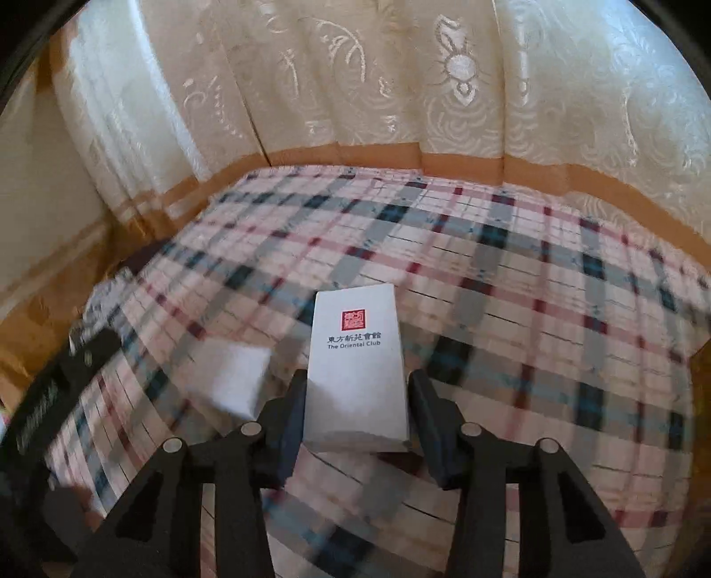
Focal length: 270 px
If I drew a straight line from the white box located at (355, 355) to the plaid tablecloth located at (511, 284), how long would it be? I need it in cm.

11

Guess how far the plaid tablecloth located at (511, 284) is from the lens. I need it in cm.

15

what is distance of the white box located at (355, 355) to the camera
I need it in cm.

11

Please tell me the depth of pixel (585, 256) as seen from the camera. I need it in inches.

6

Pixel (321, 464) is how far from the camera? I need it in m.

0.11

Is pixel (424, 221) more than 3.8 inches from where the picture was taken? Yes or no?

Yes.

